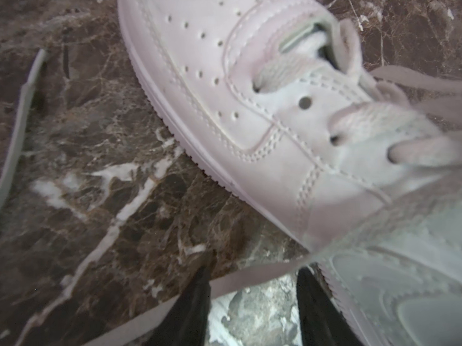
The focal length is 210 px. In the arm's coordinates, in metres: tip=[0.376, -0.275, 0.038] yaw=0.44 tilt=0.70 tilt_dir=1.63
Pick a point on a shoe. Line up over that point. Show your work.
Shoe: at (311, 137)
Going straight down, the gripper lands at: (235, 261)
Offset right in the picture ≈ 0.006 m
Offset up in the picture ≈ 0.050 m
Picture right, in the arm's axes = (cos(yaw), sin(yaw)) = (cos(0.44), sin(0.44)) = (0.905, 0.426)
Picture up, in the arm's axes = (-sin(yaw), cos(yaw)) = (-0.426, 0.905)
Move = offset right * picture right + offset up * picture up = 0.006 * (0.905, 0.426) + 0.050 * (-0.426, 0.905) = (-0.016, 0.048) m
Target = tip + move = (0.376, -0.275) + (-0.016, 0.048) = (0.360, -0.227) m
Length of the move = sqrt((-0.016)^2 + 0.048^2) = 0.051 m
Lined up already (within 0.02 m)? 0.051 >= 0.02, so no
